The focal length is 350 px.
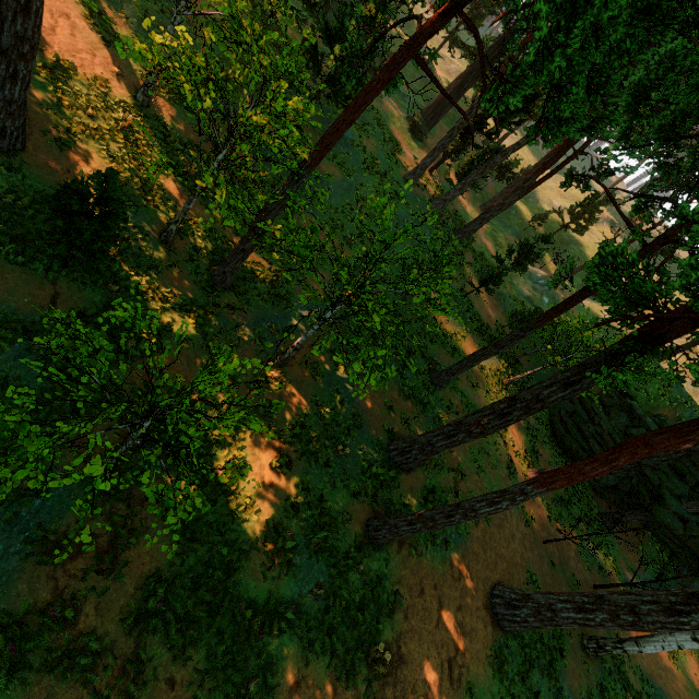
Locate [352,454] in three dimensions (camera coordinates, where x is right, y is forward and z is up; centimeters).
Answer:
(10, 1325, -400)

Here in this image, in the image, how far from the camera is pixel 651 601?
34.9 feet

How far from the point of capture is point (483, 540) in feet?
49.1

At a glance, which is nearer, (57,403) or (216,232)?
(57,403)

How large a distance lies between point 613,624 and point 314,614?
9.61 meters

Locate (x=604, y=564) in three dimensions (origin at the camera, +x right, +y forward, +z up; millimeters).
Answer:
(15472, 21203, -13020)

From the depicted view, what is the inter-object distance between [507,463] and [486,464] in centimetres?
245

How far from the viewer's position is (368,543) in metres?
11.7

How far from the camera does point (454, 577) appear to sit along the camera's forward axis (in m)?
13.2

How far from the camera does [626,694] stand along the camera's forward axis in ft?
55.6

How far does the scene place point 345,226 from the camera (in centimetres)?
2386

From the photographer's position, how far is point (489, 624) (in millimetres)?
13234

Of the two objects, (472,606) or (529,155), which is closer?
(472,606)

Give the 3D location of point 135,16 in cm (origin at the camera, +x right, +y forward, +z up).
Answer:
(-1060, 1734, 1650)

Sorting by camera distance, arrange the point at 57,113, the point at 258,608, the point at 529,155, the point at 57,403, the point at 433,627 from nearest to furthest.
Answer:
the point at 57,403 → the point at 258,608 → the point at 433,627 → the point at 57,113 → the point at 529,155

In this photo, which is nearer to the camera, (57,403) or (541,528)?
(57,403)

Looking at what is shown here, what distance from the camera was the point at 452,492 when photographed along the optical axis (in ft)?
49.2

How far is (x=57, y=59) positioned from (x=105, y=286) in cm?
1019

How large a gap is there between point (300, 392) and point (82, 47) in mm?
16978

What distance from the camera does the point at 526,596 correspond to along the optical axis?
1312cm

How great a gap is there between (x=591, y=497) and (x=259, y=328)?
28.5 metres

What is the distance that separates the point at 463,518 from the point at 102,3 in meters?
26.5

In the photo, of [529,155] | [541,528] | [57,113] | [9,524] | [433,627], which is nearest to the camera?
[9,524]
